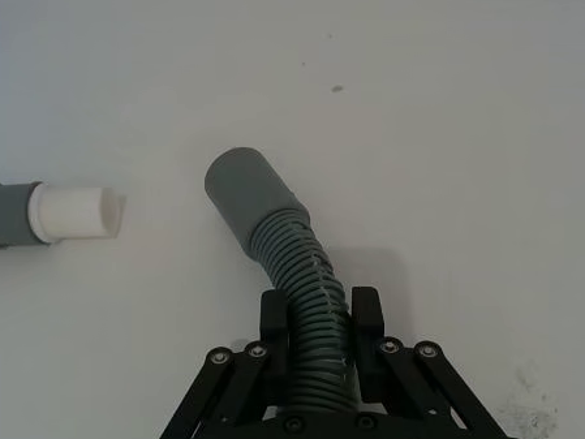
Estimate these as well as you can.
1. How far away does the spot at (270, 236) sit from the point where this was shot?
0.179 meters
2. What depth would a depth sensor at the camera report for the spot at (322, 188)?
0.214 meters
3. Can you see whether the spot at (300, 245) or the spot at (296, 43) is farther from the camera?
the spot at (296, 43)
4. In this picture, how far from the camera is the spot at (256, 364)?
0.147 meters
5. what depth is the spot at (222, 263) at
0.197 meters
6. Is the spot at (550, 113) in excess of 0.09 meters from the lens?
yes
